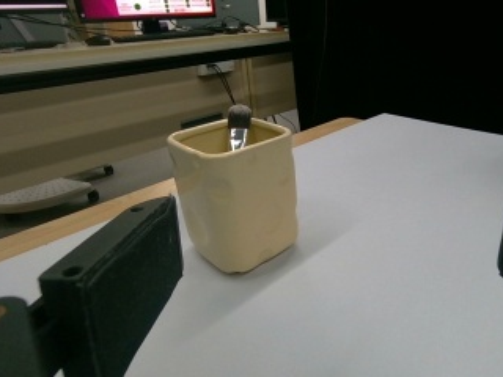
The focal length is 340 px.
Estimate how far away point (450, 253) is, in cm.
29.7
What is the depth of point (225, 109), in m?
1.654
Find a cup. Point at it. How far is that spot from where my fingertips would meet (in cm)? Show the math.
Where the fingertips would meet: pixel (331, 211), depth ≈ 11.4 cm
Cup: pixel (236, 201), depth ≈ 25.1 cm
Forward = object depth − fingertip depth = 25.1 − 11.4 = 13.7 cm
Right of the fingertips ≈ -5.8 cm
Down from the fingertips ≈ 0.2 cm
Distance = √(forward² + right² + down²) = √(13.7² + (-5.8)² + 0.2²) = 14.9 cm
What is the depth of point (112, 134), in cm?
134.7
